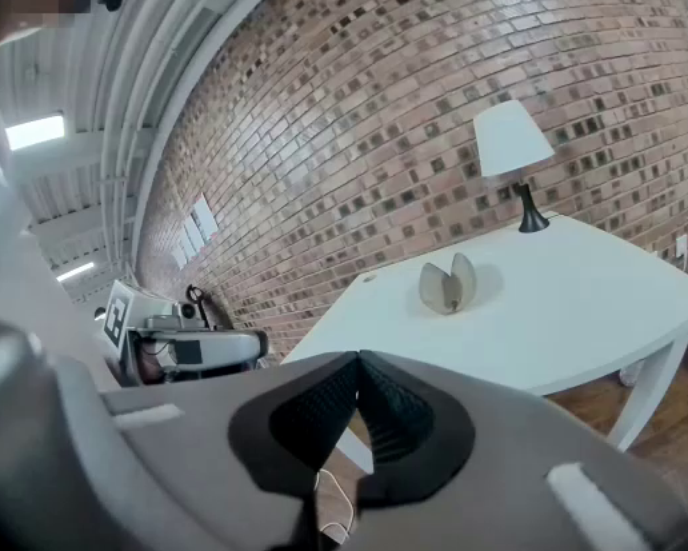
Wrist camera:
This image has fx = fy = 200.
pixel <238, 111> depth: 854 millimetres
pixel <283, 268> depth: 1149 millimetres
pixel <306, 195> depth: 881 millimetres
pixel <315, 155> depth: 776 millimetres
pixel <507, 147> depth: 349 millimetres
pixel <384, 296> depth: 582 millimetres
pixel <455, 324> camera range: 334 millimetres
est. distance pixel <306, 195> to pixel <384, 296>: 605 millimetres
